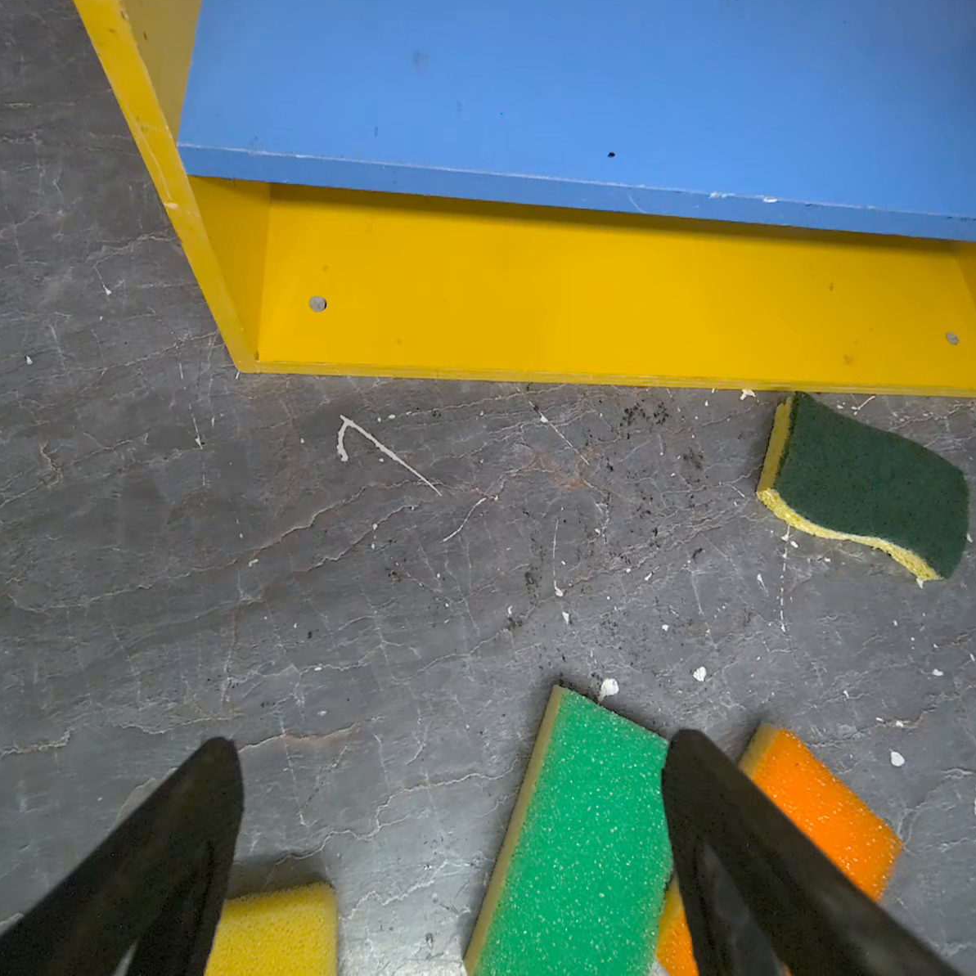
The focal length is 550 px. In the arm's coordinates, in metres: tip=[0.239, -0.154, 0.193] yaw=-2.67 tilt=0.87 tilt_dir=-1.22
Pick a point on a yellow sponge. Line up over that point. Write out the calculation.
Yellow sponge: at (273, 929)
Spot straight below the gripper: (396, 732)
Error right in the picture ≈ -0.047 m
Error up in the picture ≈ -0.063 m
Picture right, in the arm's axes = (cos(yaw), sin(yaw)) = (cos(-2.67), sin(-2.67)) = (-0.891, -0.454)
Picture up, in the arm's axes = (-sin(yaw), cos(yaw)) = (0.454, -0.891)
Move = error right · picture right + error up · picture up = -0.047 · (-0.891, -0.454) + (-0.063) · (0.454, -0.891) = (0.013, 0.077) m
New position = tip + move = (0.239, -0.154) + (0.013, 0.077) = (0.252, -0.077) m
Distance to move = √(0.013² + 0.077²) = 0.078 m
Lined up already (within 0.02 m)? 0.078 ≥ 0.02, so no
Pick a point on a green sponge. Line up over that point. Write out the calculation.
Green sponge: at (852, 483)
Spot straight below the gripper: (396, 732)
Error right in the picture ≈ 0.253 m
Error up in the picture ≈ 0.119 m
Picture right, in the arm's axes = (cos(yaw), sin(yaw)) = (cos(-2.67), sin(-2.67)) = (-0.891, -0.454)
Picture up, in the arm's axes = (-sin(yaw), cos(yaw)) = (0.454, -0.891)
Move = error right · picture right + error up · picture up = 0.253 · (-0.891, -0.454) + 0.119 · (0.454, -0.891) = (-0.171, -0.221) m
New position = tip + move = (0.239, -0.154) + (-0.171, -0.221) = (0.068, -0.375) m
Distance to move = √((-0.171)² + (-0.221)²) = 0.279 m
Lined up already (within 0.02 m)? 0.279 ≥ 0.02, so no
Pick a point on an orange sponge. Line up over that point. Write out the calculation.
Orange sponge: at (819, 803)
Spot straight below the gripper: (396, 732)
Error right in the picture ≈ 0.196 m
Error up in the picture ≈ -0.029 m
Picture right, in the arm's axes = (cos(yaw), sin(yaw)) = (cos(-2.67), sin(-2.67)) = (-0.891, -0.454)
Picture up, in the arm's axes = (-sin(yaw), cos(yaw)) = (0.454, -0.891)
Move = error right · picture right + error up · picture up = 0.196 · (-0.891, -0.454) + (-0.029) · (0.454, -0.891) = (-0.188, -0.063) m
New position = tip + move = (0.239, -0.154) + (-0.188, -0.063) = (0.051, -0.217) m
Distance to move = √((-0.188)² + (-0.063)²) = 0.198 m
Lined up already (within 0.02 m)? 0.198 ≥ 0.02, so no
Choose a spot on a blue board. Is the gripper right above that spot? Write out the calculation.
Blue board: at (868, 114)
Spot straight below the gripper: (396, 732)
Error right in the picture ≈ 0.182 m
Error up in the picture ≈ 0.225 m
Picture right, in the arm's axes = (cos(yaw), sin(yaw)) = (cos(-2.67), sin(-2.67)) = (-0.891, -0.454)
Picture up, in the arm's axes = (-sin(yaw), cos(yaw)) = (0.454, -0.891)
Move = error right · picture right + error up · picture up = 0.182 · (-0.891, -0.454) + 0.225 · (0.454, -0.891) = (-0.060, -0.283) m
New position = tip + move = (0.239, -0.154) + (-0.060, -0.283) = (0.179, -0.437) m
Distance to move = √((-0.060)² + (-0.283)²) = 0.289 m
Lined up (within 0.02 m)? 0.289 ≥ 0.02, so no
